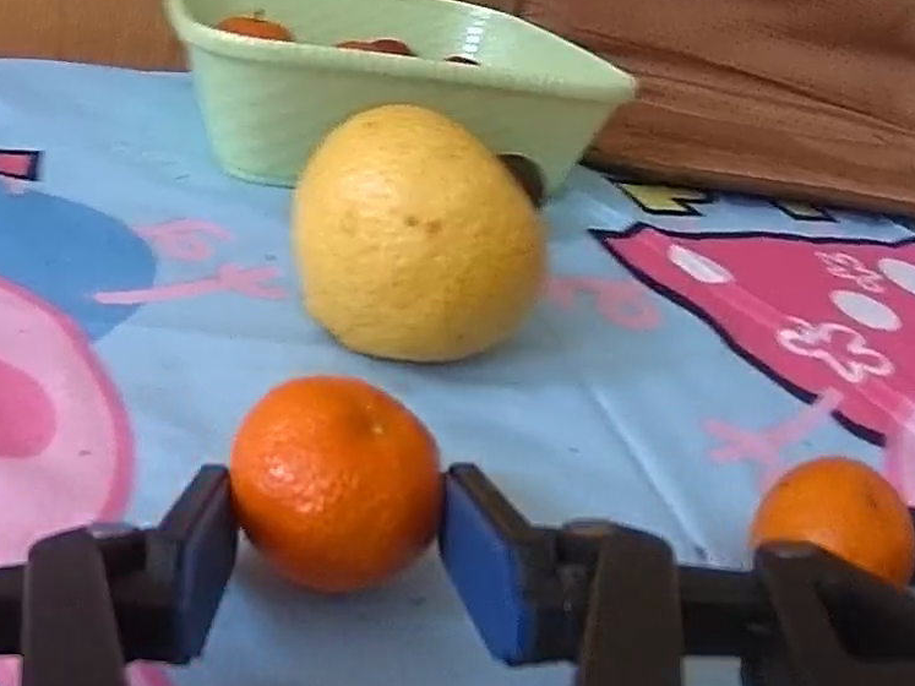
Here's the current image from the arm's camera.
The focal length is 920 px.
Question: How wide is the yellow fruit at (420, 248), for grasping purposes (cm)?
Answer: About 6.0cm.

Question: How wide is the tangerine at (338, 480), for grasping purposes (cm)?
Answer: About 3.2cm.

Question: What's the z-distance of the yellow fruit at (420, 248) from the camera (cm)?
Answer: About 20.5cm from the camera.

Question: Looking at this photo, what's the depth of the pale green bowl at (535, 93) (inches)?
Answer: Looks like 12.0in.

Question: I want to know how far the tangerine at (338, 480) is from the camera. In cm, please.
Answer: Close to 13.4cm.

